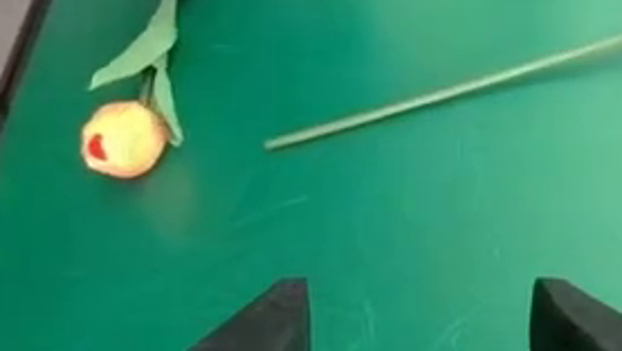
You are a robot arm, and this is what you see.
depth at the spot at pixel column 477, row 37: 346 mm
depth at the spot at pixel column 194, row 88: 394 mm
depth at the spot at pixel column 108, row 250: 347 mm
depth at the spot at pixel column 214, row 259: 323 mm
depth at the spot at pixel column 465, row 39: 348 mm
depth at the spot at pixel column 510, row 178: 294 mm
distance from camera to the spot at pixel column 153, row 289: 324 mm
